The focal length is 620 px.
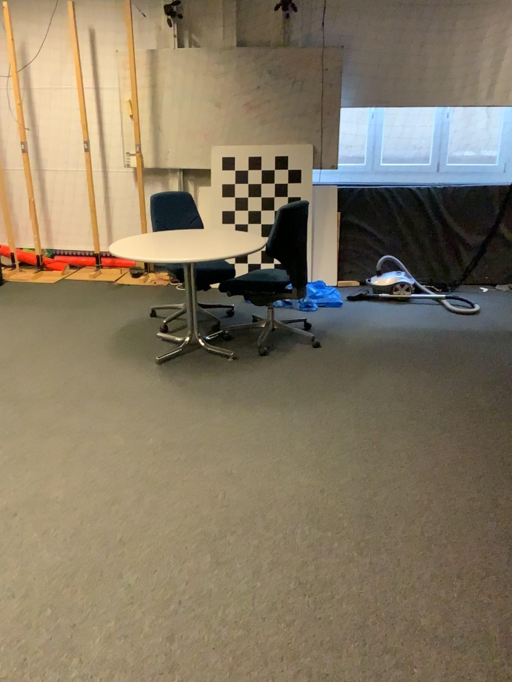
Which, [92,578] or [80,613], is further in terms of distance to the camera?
[92,578]

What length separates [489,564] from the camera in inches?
86.1

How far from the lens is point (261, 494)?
2596 mm

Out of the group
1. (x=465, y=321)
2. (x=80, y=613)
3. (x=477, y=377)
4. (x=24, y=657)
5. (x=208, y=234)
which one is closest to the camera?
(x=24, y=657)

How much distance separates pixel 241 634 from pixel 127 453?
1201 mm

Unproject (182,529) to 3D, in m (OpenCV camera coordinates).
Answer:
(-0.28, 0.71, 2.37)

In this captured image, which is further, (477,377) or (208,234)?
(208,234)

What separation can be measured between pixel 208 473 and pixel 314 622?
0.93 m

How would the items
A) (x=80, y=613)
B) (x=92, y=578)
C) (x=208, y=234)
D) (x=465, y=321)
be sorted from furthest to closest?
(x=465, y=321), (x=208, y=234), (x=92, y=578), (x=80, y=613)

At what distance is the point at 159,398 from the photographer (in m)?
3.46

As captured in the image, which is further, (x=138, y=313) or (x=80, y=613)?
(x=138, y=313)

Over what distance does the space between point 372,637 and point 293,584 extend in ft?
1.02

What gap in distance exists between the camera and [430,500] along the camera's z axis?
2.55 m

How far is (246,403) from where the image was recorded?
339 cm

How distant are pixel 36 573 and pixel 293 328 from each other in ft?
9.11

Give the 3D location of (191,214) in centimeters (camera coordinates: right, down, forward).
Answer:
(-49, -97, 472)

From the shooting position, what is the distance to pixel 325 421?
3.20 metres

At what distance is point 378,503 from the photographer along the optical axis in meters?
2.53

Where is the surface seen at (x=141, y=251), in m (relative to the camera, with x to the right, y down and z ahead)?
(-0.70, -0.54, 3.79)

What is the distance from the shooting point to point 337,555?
2231mm

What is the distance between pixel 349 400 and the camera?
3.43 meters

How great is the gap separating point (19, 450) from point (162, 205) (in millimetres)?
2387

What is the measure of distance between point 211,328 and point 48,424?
165cm
